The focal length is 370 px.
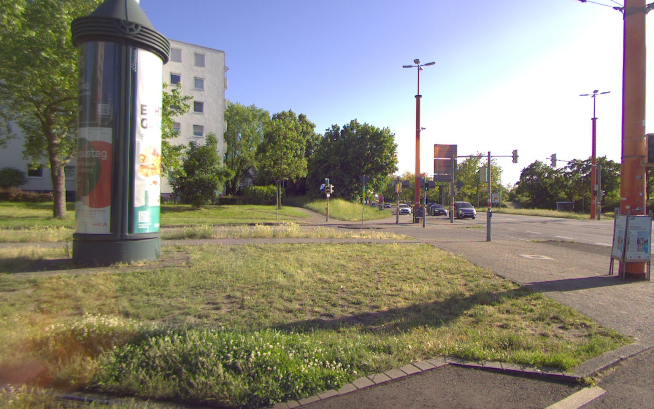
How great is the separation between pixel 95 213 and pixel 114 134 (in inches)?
56.1

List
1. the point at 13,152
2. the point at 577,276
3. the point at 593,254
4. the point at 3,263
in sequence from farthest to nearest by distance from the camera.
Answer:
the point at 13,152, the point at 593,254, the point at 577,276, the point at 3,263

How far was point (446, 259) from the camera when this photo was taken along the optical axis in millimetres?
8437

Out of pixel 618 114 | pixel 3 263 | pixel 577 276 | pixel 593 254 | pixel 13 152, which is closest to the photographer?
pixel 3 263

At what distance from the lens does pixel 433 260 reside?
8.19m

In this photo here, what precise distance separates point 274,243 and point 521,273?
5973 millimetres

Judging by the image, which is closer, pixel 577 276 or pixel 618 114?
pixel 577 276

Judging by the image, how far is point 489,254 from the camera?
9351 millimetres

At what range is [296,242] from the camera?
10.3 m

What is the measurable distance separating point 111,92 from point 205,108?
41.4 meters

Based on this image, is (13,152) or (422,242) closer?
(422,242)

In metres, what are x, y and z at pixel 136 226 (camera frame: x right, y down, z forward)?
(-3.64, 0.40, 7.29)

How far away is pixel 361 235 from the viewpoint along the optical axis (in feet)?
39.8

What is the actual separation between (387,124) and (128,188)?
170ft

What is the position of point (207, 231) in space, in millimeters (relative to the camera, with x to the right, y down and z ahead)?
(-3841, 845, 12238)

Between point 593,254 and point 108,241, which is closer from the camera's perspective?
point 108,241

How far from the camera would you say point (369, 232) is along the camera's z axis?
14.0 meters

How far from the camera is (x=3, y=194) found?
32.8 meters

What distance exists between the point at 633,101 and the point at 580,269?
3.55m

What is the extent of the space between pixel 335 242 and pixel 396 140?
49.2 m

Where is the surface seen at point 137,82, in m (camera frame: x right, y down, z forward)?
(-3.58, -2.22, 7.17)

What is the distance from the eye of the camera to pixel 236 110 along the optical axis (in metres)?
77.6

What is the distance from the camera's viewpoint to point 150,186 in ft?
24.8
